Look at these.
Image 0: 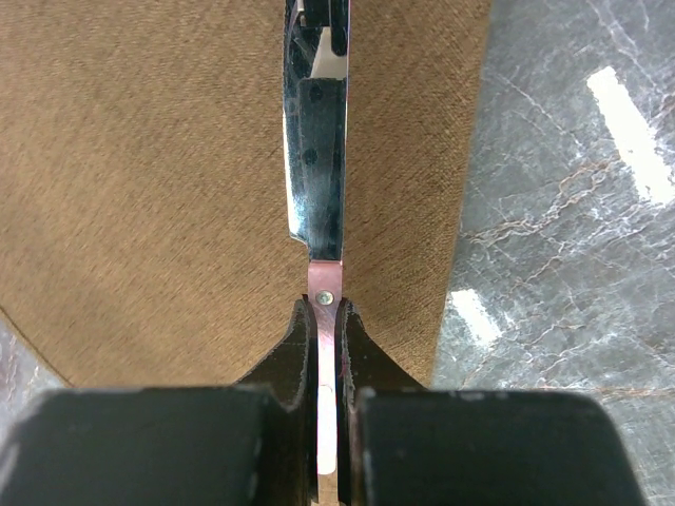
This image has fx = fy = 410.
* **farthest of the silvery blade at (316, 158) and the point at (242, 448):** The silvery blade at (316, 158)
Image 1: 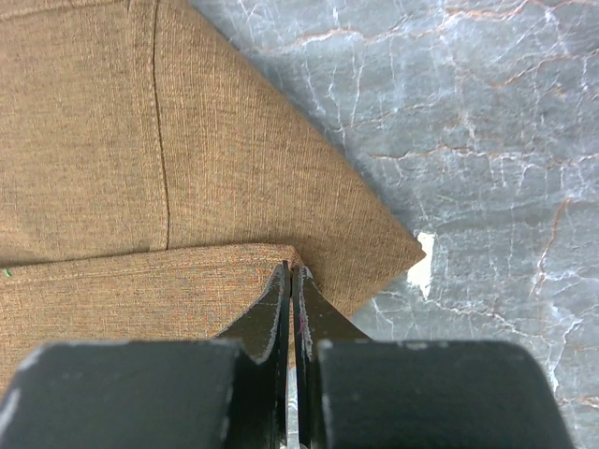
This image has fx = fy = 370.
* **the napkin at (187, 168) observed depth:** 17.1cm
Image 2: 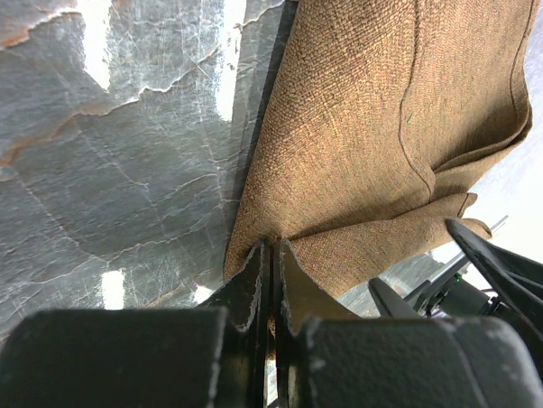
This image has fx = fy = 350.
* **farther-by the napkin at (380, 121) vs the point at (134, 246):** 5.0cm
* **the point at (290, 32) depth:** 10.6cm
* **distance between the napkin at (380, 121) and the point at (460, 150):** 12.7cm
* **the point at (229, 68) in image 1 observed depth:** 14.9cm
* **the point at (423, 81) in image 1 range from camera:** 15.4cm
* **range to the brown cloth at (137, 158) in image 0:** 17.2cm
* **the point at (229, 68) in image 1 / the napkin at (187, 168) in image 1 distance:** 5.0cm
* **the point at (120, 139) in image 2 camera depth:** 8.8cm
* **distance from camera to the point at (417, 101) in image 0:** 12.6cm
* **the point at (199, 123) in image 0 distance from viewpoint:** 15.5cm
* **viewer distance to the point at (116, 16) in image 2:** 7.4cm
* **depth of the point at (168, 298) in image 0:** 20.0cm
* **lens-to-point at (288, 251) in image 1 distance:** 16.8cm
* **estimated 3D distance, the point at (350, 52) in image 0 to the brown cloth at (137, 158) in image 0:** 10.1cm
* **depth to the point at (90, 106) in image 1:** 18.7cm
